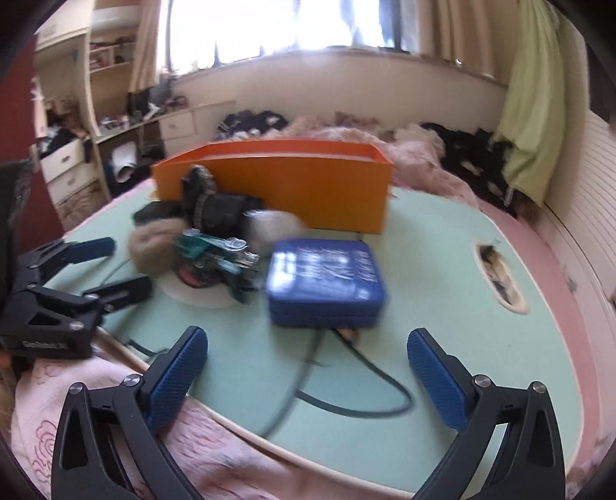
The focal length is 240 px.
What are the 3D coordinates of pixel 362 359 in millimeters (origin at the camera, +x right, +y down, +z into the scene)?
(27, 49, 108)

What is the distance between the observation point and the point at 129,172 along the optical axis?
4.137 ft

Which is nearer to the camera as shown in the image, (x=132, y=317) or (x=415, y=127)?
(x=132, y=317)

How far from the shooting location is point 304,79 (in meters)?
1.121

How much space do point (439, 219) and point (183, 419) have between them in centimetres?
29.8

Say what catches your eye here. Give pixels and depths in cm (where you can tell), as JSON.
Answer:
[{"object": "blue tin", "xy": [326, 282], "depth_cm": 12.3}, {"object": "dark cable", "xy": [350, 411]}]

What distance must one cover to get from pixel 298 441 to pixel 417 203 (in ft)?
0.982

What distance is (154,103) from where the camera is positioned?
1.313 metres

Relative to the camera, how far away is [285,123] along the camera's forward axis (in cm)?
123.3

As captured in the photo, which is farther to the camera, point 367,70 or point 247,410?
point 367,70

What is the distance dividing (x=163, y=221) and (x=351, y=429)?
0.186 meters

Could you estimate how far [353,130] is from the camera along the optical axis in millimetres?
651

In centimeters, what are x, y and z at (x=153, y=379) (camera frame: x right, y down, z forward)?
(-5.2, 4.0, 6.0)

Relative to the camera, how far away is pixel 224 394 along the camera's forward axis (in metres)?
0.090

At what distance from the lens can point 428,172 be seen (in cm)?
58.8

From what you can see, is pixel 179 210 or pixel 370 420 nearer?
pixel 370 420

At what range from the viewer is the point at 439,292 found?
149mm

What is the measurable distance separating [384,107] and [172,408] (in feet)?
4.713
